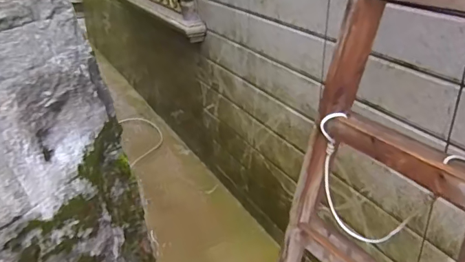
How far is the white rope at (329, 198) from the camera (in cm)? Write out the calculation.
Opposite edges: (321, 119), (399, 232)
Real span ≈ 33.8 cm
Span in pixels = √((399 - 321)² + (232 - 119)²) = 137 px
Focal length ≈ 430 px
Depth = focal length · real span / span in pixels = 430 · 33.8 / 137 = 106.1 cm
